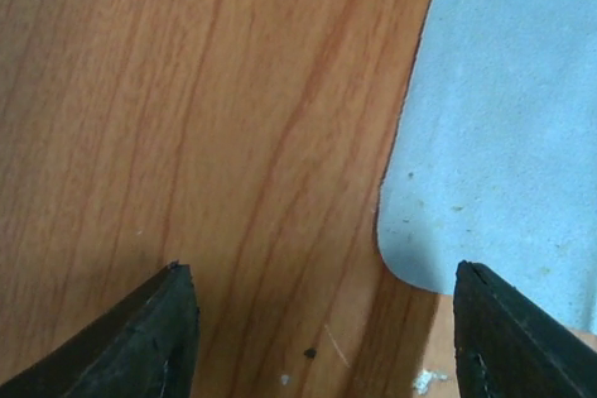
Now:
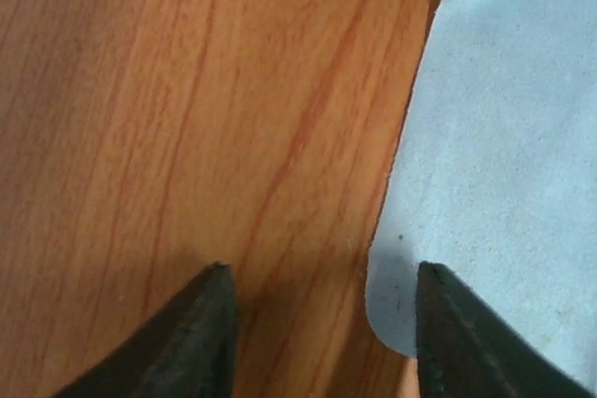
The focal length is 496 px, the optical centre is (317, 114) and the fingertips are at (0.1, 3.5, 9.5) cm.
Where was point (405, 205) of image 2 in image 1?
[415, 145]
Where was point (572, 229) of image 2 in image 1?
[569, 169]
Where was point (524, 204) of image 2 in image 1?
[526, 145]
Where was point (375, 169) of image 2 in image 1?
[386, 111]
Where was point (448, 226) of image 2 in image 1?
[455, 165]
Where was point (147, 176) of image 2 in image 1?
[164, 115]
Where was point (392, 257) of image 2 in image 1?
[403, 193]
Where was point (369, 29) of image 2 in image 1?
out of view
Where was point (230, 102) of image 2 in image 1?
[246, 45]
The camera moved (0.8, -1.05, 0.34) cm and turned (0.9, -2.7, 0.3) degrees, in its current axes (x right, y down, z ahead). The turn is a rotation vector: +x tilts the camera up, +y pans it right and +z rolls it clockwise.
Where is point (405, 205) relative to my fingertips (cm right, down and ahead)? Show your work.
In image 1: (415, 145)
Lens distortion: small
Corrected for the turn = (415, 145) rotated by (-0.9, 2.7, -0.3) degrees = (440, 153)
Parallax in y = 153 - 205 = -52 px
Pixels from centre = 153 - 114 = 39 px
Depth = (focal length * move down - pixels from centre * move ahead) / parallax = (496 * (-1.05) - 39 * 0.34) / (-52) = (-520.8 - 13.26) / (-52) = -534.06 / (-52) = 10.3 cm
Right of the camera = (x - centre x) * depth / focal length = (405 - 317) * 10.3 / 496 = 1.8 cm
Down from the camera = (y - centre y) * depth / focal length = (205 - 114) * 10.3 / 496 = 1.9 cm
Offset = (right, down, depth) - fingertips = (1.8, 1.9, 10.3) - (0.1, 3.5, 9.5) = (1.7, -1.6, 0.8) cm
Between the fingers? maybe
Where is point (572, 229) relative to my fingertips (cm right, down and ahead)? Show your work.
In image 1: (569, 169)
Lens distortion: small
Corrected for the turn = (569, 169) rotated by (-0.9, 2.7, -0.3) degrees = (600, 177)
Parallax in y = 177 - 229 = -52 px
Pixels from centre = 177 - 114 = 63 px
Depth = (focal length * move down - pixels from centre * move ahead) / parallax = (496 * (-1.05) - 63 * 0.34) / (-52) = (-520.8 - 21.42) / (-52) = -542.22 / (-52) = 10.4 cm
Right of the camera = (x - centre x) * depth / focal length = (572 - 317) * 10.4 / 496 = 5.3 cm
Down from the camera = (y - centre y) * depth / focal length = (229 - 114) * 10.4 / 496 = 2.4 cm
Offset = (right, down, depth) - fingertips = (5.3, 2.4, 10.4) - (0.1, 3.5, 9.5) = (5.2, -1.1, 0.9) cm
Between the fingers? no
